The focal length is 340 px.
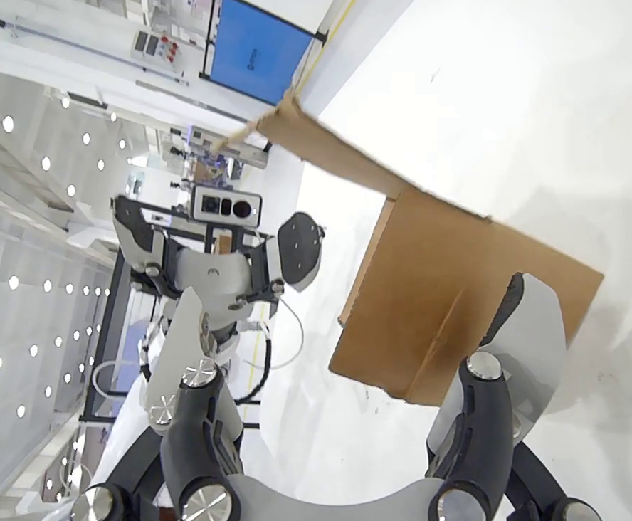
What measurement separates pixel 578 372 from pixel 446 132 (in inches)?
8.32

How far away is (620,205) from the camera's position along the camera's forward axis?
0.14 metres

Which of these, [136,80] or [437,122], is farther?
[136,80]

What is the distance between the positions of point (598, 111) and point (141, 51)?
13.375 feet

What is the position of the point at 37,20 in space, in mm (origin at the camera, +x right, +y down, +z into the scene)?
(-2381, -2042, 3003)

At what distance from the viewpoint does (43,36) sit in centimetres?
304.5

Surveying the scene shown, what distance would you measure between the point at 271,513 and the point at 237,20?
3545 millimetres

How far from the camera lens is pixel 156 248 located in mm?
239

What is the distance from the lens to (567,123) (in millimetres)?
173

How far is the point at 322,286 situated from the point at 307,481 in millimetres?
240

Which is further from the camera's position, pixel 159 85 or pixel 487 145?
pixel 159 85

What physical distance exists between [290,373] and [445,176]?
38.1 cm

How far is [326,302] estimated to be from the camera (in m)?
0.45

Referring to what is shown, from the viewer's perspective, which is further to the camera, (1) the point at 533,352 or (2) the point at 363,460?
(2) the point at 363,460

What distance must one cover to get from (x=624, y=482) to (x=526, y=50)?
0.25 metres

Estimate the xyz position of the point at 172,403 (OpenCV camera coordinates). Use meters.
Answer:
(-0.037, 0.037, 0.088)

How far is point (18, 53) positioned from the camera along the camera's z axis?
3018 millimetres

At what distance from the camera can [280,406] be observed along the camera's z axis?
53.4 centimetres

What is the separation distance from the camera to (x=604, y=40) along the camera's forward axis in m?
0.16

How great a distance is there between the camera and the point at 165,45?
11.168ft

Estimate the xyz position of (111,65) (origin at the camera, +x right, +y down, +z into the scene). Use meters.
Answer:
(-1.869, -1.751, 3.251)

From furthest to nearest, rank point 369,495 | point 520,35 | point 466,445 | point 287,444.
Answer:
point 287,444 > point 369,495 > point 520,35 > point 466,445

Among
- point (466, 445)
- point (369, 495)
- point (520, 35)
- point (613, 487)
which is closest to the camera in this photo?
point (466, 445)
